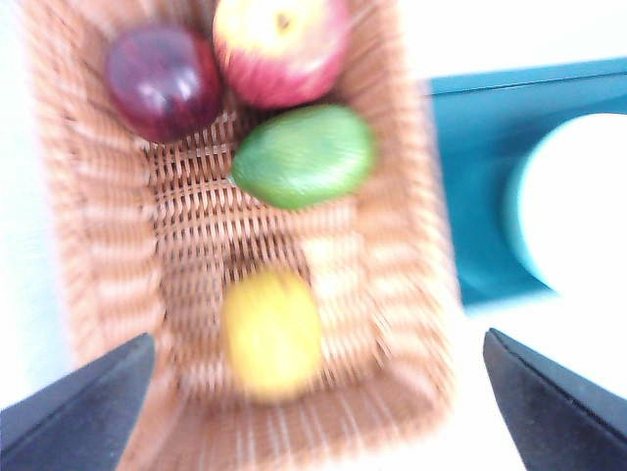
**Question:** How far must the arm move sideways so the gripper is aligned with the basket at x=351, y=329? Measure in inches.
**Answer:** Right by 0.7 inches

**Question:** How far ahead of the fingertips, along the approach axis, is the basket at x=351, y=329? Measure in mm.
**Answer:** Approximately 150 millimetres

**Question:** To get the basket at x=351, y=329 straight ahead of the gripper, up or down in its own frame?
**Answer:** Down

